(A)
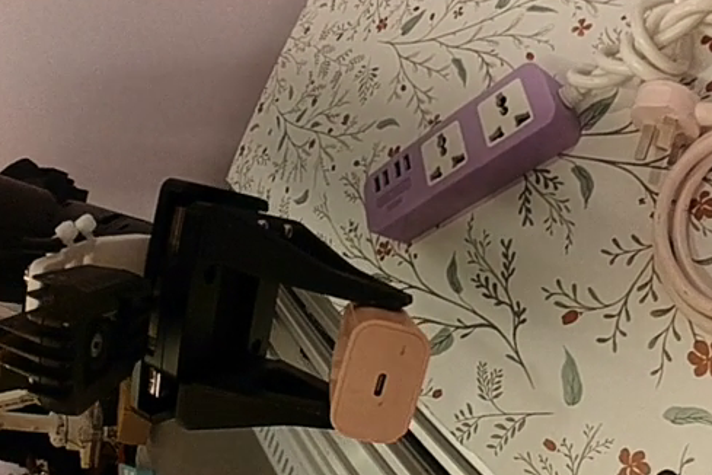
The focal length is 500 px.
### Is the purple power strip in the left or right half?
Right.

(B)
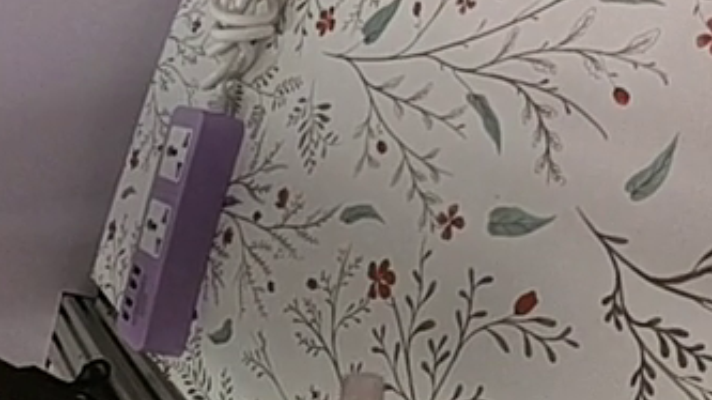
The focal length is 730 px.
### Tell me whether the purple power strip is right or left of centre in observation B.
Left.

